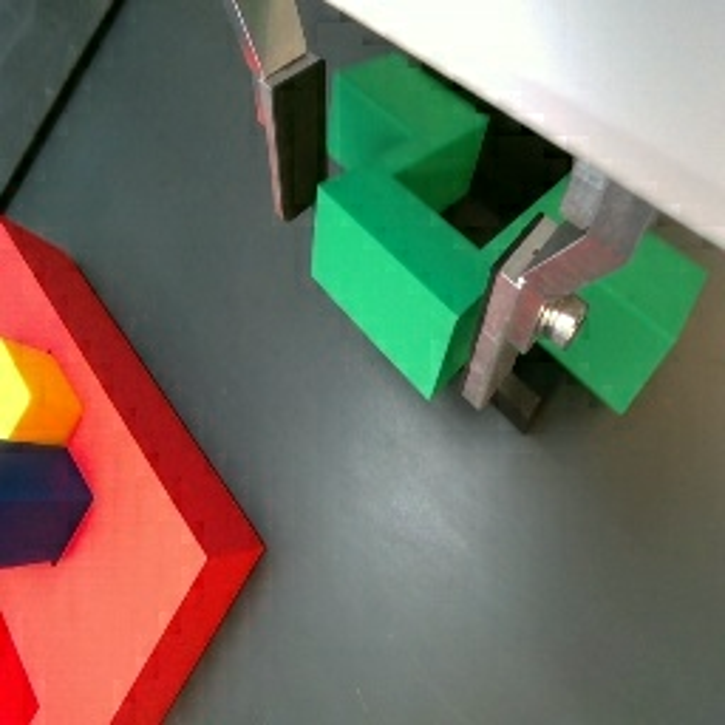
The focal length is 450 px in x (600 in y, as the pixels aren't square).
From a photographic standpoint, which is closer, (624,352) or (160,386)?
(624,352)

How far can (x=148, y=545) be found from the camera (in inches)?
7.91

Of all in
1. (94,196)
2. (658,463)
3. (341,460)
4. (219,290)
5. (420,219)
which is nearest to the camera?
(420,219)

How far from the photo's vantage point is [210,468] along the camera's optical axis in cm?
25.2

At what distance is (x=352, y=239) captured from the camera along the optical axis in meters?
0.150

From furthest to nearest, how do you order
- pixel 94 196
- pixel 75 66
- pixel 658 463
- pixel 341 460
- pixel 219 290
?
pixel 75 66 > pixel 94 196 > pixel 219 290 > pixel 341 460 > pixel 658 463

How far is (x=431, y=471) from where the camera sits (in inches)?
8.60

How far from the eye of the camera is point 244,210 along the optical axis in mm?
282

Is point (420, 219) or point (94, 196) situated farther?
point (94, 196)

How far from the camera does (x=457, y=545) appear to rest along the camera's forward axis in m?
0.209

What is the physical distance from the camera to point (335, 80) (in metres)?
0.203

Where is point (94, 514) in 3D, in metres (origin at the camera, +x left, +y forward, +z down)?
(0.126, 0.214, 0.054)

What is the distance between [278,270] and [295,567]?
0.420ft

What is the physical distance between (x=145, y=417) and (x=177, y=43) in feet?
0.728

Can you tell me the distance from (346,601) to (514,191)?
17.1 cm

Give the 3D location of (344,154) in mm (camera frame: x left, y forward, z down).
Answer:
(5, 217, -78)

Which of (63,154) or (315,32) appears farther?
(63,154)

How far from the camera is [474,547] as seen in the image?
0.207 metres

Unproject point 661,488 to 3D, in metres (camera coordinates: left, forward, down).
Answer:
(-0.131, 0.187, 0.039)

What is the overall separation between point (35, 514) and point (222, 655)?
10.7 centimetres

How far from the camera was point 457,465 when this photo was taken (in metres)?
0.215

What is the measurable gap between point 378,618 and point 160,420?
0.471 feet

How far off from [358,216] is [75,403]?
17.1 cm
